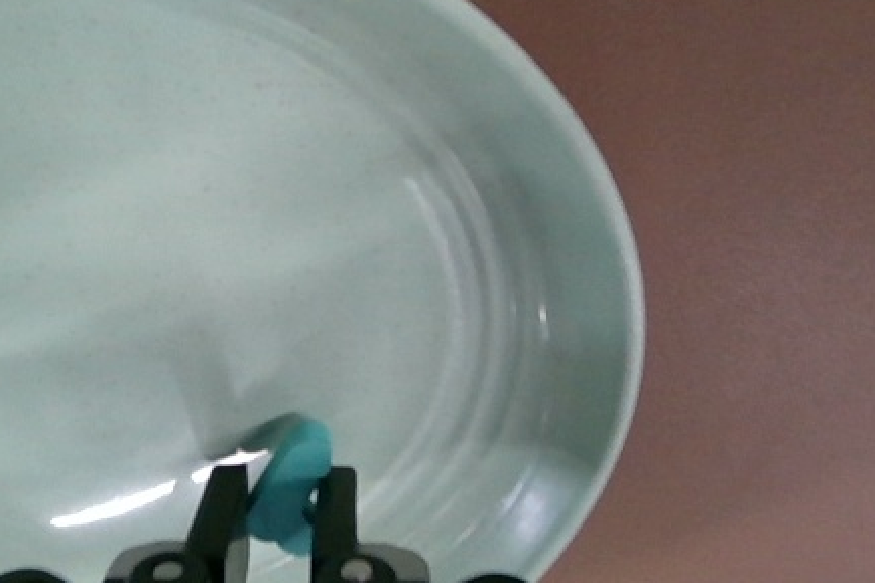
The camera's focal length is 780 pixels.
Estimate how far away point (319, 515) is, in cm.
13.7
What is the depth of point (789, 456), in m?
0.204
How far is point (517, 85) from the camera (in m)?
0.101
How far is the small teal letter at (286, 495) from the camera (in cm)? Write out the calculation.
Physical size ≈ 2.5 cm
Opposite edges: (276, 543), (304, 418)
Size in pixels = √((304 − 276)² + (543 − 418)²) = 128 px
Depth = focal length × physical size ÷ size in pixels = 780 × 2.5 ÷ 128 = 15.2 cm
